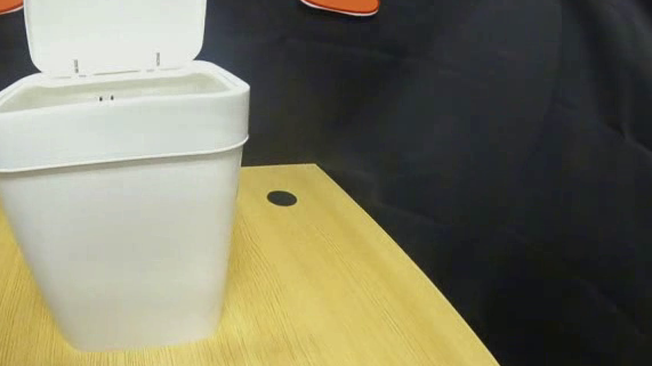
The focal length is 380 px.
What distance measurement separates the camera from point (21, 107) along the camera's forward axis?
0.221 m

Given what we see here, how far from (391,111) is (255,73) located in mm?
282

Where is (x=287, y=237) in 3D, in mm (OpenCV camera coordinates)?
(-55, 89, 523)

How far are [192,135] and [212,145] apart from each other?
0.016 meters

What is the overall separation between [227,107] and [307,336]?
0.917ft

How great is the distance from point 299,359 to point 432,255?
0.558 metres

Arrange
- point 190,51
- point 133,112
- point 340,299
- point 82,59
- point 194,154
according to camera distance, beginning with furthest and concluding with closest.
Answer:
point 340,299, point 190,51, point 82,59, point 194,154, point 133,112

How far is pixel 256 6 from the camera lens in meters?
0.481

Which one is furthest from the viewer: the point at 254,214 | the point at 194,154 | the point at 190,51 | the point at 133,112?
the point at 254,214

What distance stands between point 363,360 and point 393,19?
23.07 inches

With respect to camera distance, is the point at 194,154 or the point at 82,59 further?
the point at 82,59

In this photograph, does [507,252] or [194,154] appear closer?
[194,154]

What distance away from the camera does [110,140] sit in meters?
0.184

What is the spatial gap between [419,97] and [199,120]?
1.859 ft

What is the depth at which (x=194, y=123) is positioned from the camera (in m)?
0.207

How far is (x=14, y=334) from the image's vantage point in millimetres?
243

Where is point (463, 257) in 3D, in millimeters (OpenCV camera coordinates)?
(326, 171, 793)

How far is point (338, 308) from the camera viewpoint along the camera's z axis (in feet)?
1.349

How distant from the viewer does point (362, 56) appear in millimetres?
608

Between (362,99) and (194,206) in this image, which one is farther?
(362,99)

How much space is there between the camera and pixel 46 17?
252 millimetres

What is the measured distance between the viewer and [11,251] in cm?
35.2

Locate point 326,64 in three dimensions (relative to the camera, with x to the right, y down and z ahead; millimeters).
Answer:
(13, -224, 591)
